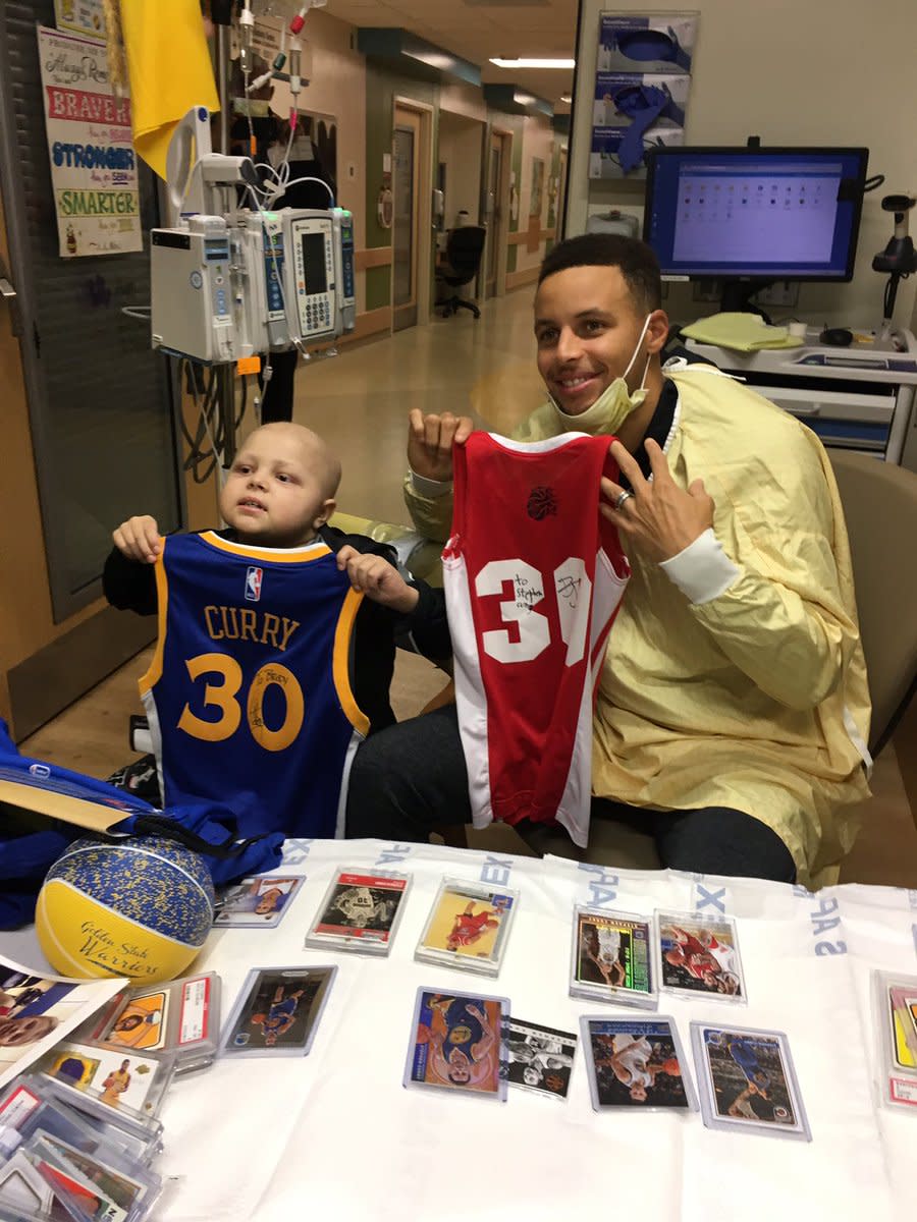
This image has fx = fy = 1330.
length of the basketball trading card at (111, 1074) - 10.5cm
breadth of the card in plastic case at (166, 1020) - 7.8cm
the card in plastic case at (166, 1020) or the computer monitor at (753, 215) in front - the card in plastic case
the basketball trading card at (111, 1074) ↔ the mini basketball at (124, 909) distance - 14.9cm
